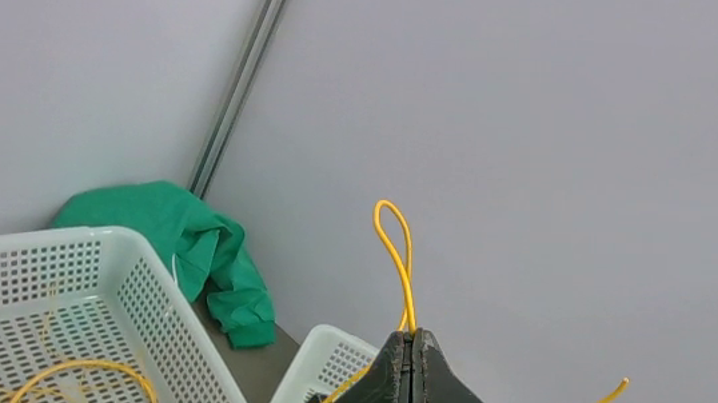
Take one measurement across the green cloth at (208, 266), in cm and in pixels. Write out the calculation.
Actual size ≈ 32.9 cm
Endpoints: (93, 189), (273, 310)
Apparent size = √((273 − 93)² + (310 − 189)²) = 217 px
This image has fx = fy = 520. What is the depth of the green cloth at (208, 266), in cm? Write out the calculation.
Depth = focal length × actual size ÷ apparent size = 520 × 32.9 ÷ 217 = 78.8 cm
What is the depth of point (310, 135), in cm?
86.3
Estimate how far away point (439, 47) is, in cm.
73.0
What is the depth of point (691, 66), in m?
0.607
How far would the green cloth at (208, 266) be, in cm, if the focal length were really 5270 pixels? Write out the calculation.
Depth = focal length × actual size ÷ apparent size = 5270 × 32.9 ÷ 217 = 799.0 cm
